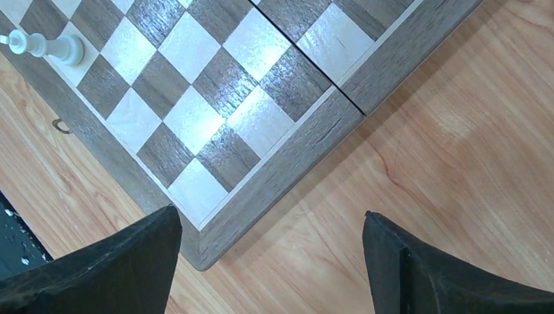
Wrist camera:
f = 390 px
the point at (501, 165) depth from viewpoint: 0.208 meters
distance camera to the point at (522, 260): 0.210 meters
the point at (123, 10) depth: 0.239 meters
